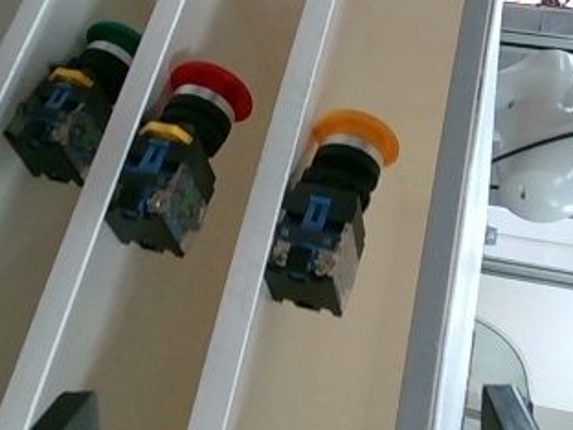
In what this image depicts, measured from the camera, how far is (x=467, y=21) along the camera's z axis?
0.258m

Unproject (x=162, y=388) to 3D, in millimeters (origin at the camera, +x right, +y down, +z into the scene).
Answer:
(-46, 64, 279)

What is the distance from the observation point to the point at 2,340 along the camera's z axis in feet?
1.001

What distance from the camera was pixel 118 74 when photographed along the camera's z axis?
33.1cm

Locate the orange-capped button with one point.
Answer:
(329, 192)

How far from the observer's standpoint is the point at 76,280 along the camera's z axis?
26.2 centimetres

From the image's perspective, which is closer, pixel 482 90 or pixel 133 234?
pixel 482 90

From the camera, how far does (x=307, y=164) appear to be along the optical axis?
27.8cm

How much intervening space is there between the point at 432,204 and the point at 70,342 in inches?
5.46

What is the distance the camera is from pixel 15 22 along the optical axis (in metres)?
0.316

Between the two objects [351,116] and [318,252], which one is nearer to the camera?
[318,252]

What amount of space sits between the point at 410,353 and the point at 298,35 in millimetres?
131

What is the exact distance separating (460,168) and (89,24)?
20.8 centimetres

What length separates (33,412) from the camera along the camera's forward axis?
251 millimetres

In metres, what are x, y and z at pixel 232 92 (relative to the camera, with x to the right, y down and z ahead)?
(-0.022, -0.051, 0.297)

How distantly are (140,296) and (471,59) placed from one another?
157mm

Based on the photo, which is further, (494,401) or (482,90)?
(482,90)

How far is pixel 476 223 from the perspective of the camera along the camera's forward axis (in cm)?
27.5
